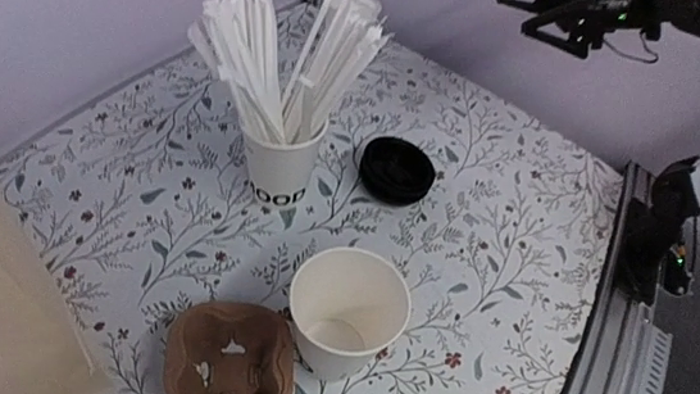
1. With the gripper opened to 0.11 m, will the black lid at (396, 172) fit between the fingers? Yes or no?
yes
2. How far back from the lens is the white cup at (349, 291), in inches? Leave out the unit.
14.5
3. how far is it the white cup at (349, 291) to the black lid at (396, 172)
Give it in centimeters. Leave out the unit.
19.7
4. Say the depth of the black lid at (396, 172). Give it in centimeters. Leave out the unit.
51.6
